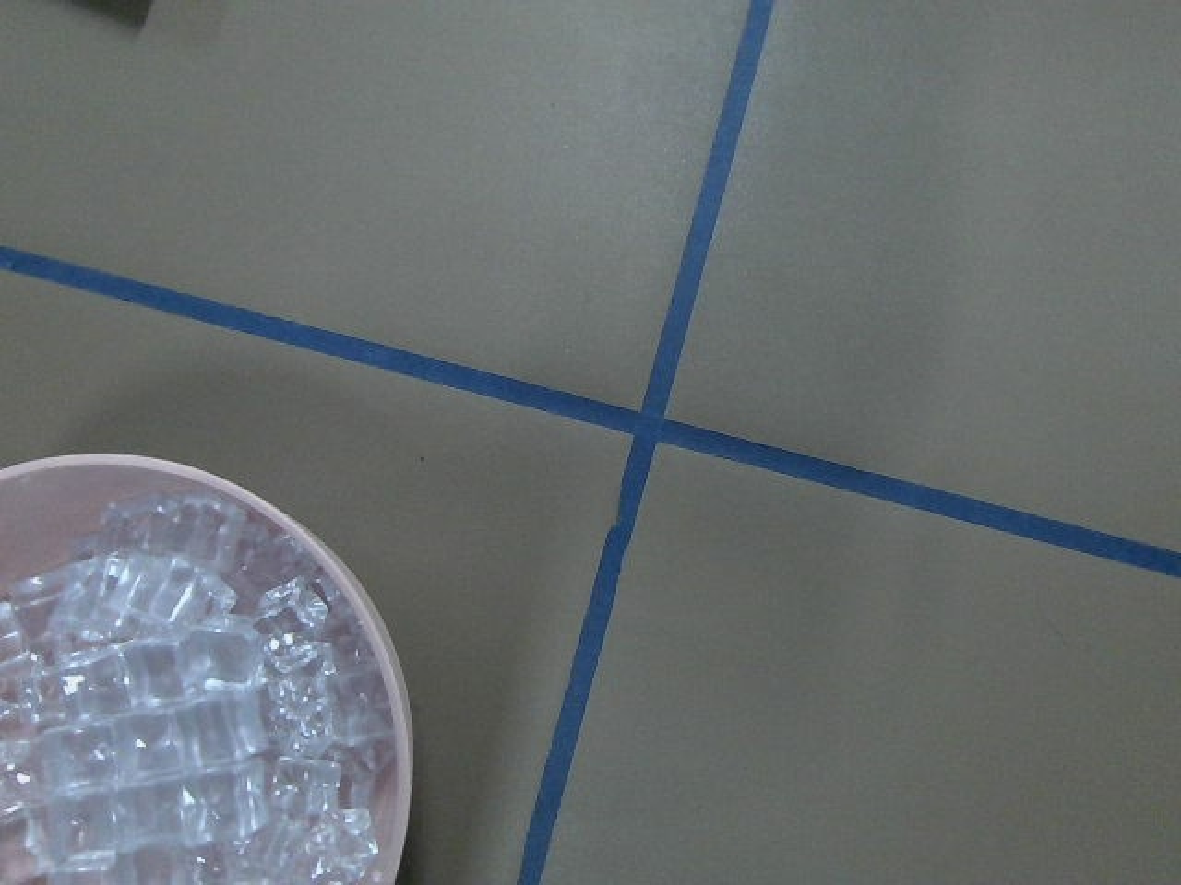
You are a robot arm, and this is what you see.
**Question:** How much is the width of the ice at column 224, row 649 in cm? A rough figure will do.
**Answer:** The span of the ice at column 224, row 649 from edge to edge is 3 cm.

